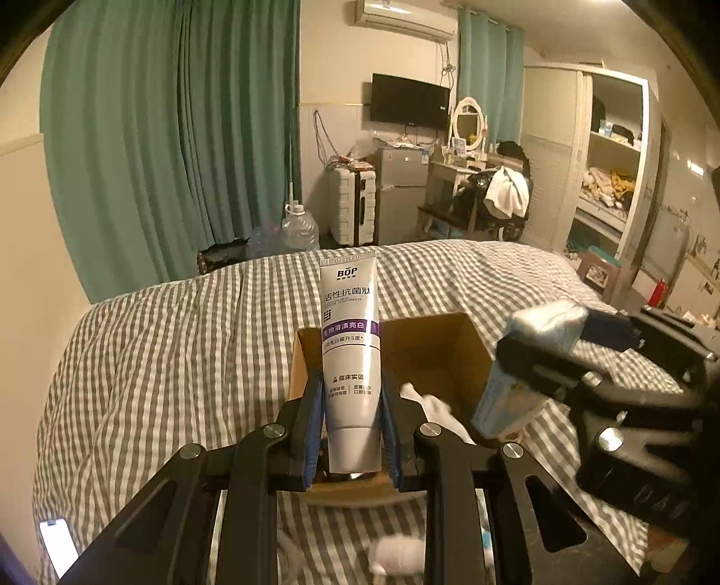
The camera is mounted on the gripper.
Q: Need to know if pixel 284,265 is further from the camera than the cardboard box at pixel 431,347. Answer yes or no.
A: Yes.
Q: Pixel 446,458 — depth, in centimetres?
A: Approx. 6.5 cm.
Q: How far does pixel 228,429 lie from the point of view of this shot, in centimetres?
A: Approx. 31.2 cm.
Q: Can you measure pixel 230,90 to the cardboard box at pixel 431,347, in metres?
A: Approx. 2.310 m.
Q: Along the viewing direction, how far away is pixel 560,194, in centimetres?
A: Approx. 193.7 cm.
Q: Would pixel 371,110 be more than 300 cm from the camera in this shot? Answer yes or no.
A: No.
